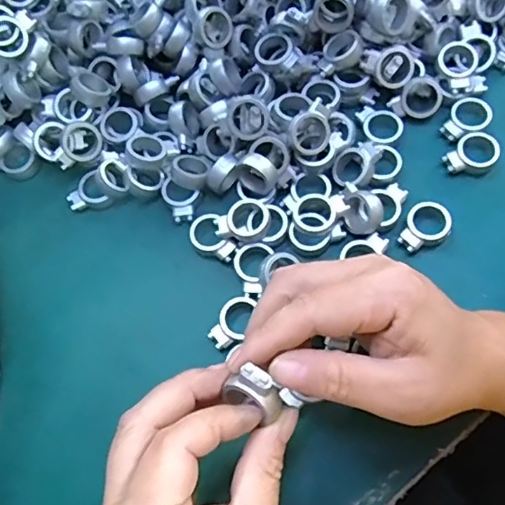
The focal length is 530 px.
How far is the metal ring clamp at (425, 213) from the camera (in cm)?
32.3
